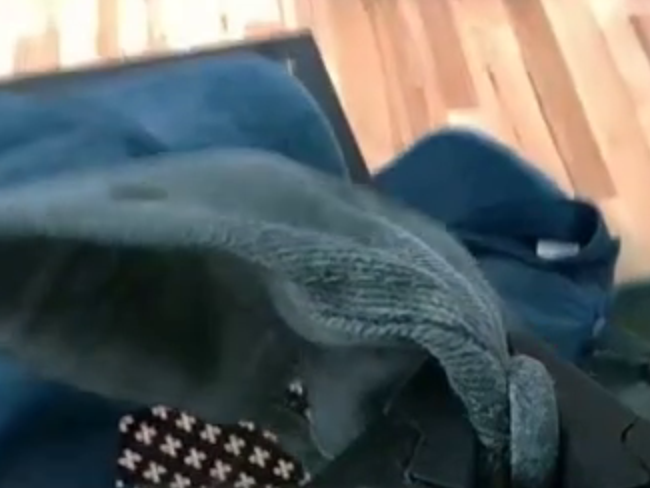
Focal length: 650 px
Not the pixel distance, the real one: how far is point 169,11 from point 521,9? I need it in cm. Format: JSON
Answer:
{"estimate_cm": 33}
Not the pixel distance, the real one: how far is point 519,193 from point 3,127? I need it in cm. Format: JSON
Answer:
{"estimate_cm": 33}
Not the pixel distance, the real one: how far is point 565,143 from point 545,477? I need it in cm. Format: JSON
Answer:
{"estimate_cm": 54}
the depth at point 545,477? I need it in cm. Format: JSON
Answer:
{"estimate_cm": 7}
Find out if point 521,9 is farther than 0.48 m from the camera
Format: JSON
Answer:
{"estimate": true}
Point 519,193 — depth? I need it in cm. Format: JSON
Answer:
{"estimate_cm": 48}
